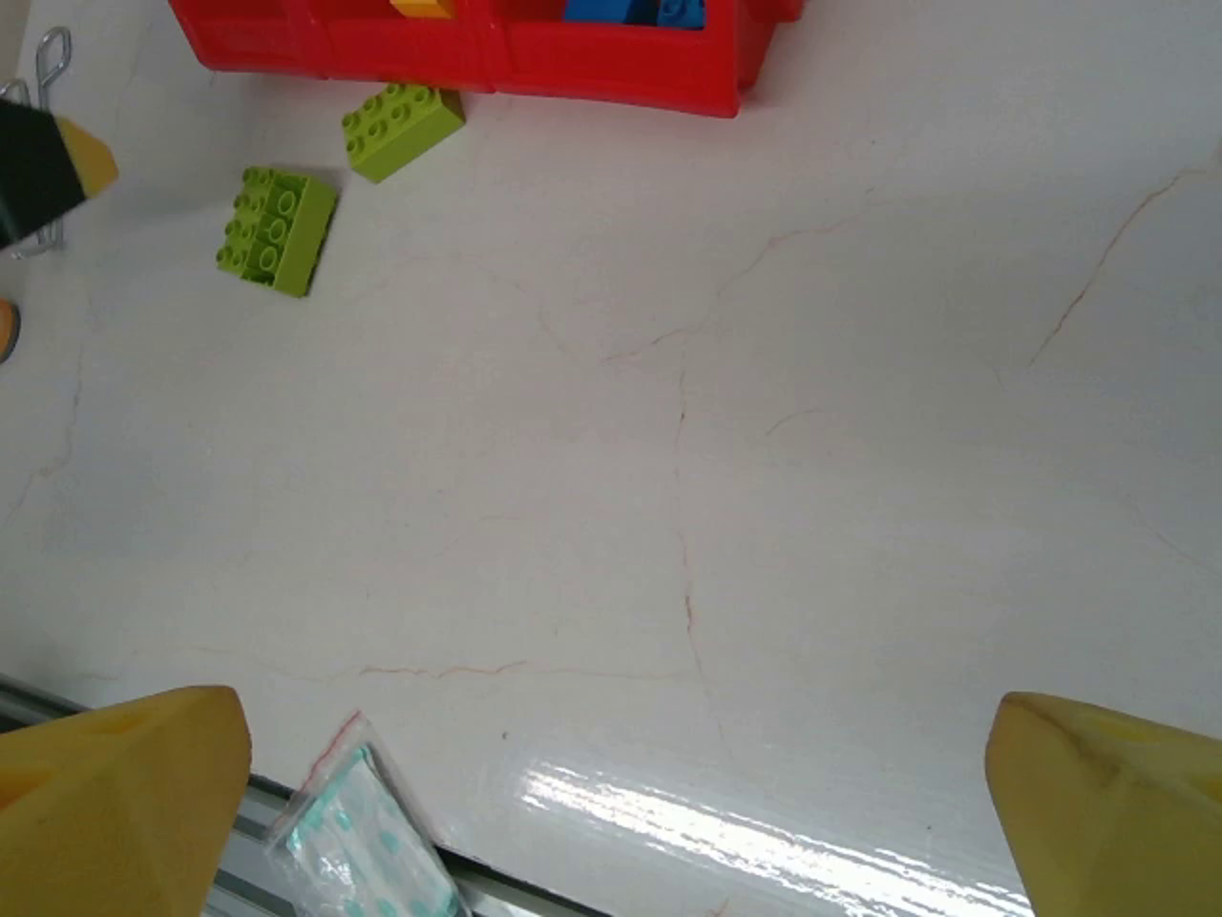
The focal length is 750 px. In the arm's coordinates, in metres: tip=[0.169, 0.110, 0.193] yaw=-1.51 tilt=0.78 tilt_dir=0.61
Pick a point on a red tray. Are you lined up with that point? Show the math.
Red tray: pixel (573, 75)
Where the gripper would land, going straight down: (863, 642)
Error right in the image: about -0.094 m
Error up in the image: about 0.221 m
Image right, in the arm's axes = (cos(yaw), sin(yaw)) = (cos(-1.51), sin(-1.51)) = (0.061, -0.998)
Image up, in the arm's axes = (-sin(yaw), cos(yaw)) = (0.998, 0.061)
Move = error right * image right + error up * image up = -0.094 * (0.061, -0.998) + 0.221 * (0.998, 0.061) = (0.215, 0.107) m
New position = tip + move = (0.169, 0.110) + (0.215, 0.107) = (0.384, 0.217) m
Distance to move = sqrt(0.215^2 + 0.107^2) = 0.240 m
Lined up (within 0.02 m)? 0.240 >= 0.02, so no
